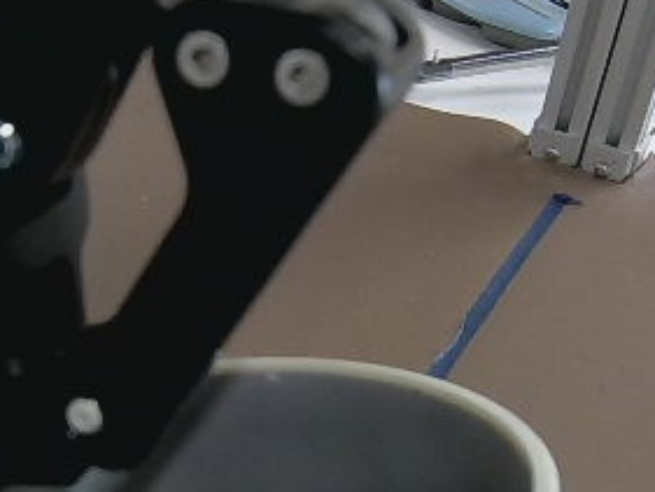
what's the gap in depth from pixel 43,304 to pixel 565,273
48.3 cm.
closest to cam between pixel 406,413 and pixel 31,227?
Pixel 31,227.
Checking: how far is pixel 31,227 from pixel 311,17?
4.6 cm.
Tell me how far into the scene pixel 311,17 sits, measured from the camera.
11.8 cm.
Compute the depth of pixel 455,96 in camera coordinates.
99.6 cm.
At what distance from the camera does pixel 50,57 appear?
12.6 cm.
What distance separates pixel 50,57 from pixel 565,273?
52.6 cm.
